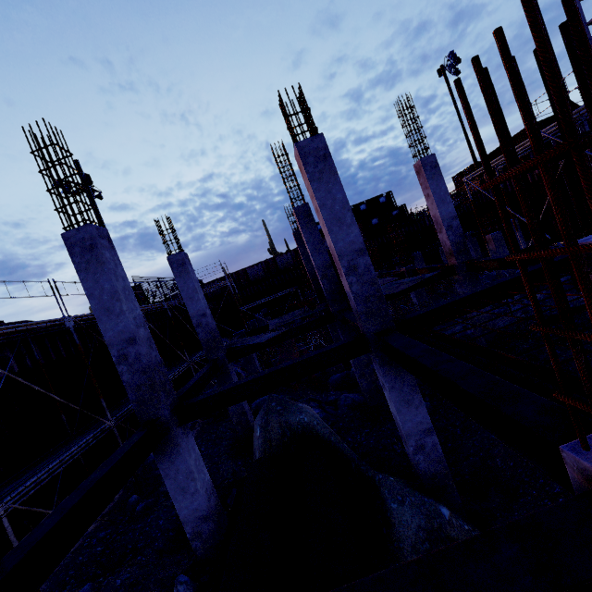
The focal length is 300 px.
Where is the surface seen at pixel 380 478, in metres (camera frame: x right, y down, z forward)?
(1.87, 4.04, 6.55)

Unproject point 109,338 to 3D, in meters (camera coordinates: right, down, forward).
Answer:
(-3.77, 0.85, 5.99)

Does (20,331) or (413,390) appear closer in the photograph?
(413,390)

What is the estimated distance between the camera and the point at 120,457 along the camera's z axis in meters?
4.64

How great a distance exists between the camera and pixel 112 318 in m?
5.98

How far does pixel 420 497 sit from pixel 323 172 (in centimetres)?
687

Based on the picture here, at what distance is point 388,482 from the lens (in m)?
6.44

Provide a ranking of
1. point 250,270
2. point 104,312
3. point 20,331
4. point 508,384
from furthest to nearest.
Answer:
1. point 250,270
2. point 20,331
3. point 104,312
4. point 508,384

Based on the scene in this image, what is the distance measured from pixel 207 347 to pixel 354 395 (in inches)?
264

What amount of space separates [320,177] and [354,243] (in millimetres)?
1499

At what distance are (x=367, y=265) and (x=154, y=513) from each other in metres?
9.46

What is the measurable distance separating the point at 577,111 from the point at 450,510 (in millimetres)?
10920

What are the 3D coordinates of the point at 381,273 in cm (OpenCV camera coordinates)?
(609, -161, 2108)

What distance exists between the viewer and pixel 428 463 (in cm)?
621

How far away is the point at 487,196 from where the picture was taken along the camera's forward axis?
25578 millimetres

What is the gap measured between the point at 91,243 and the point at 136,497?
8543 millimetres

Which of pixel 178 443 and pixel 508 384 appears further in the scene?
pixel 178 443

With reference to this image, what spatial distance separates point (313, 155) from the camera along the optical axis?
5.92 m

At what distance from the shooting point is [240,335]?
15812mm

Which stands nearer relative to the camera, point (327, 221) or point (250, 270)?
point (327, 221)

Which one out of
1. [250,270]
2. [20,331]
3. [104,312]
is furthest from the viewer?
[250,270]

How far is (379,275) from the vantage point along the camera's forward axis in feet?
69.2

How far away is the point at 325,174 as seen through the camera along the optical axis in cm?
594
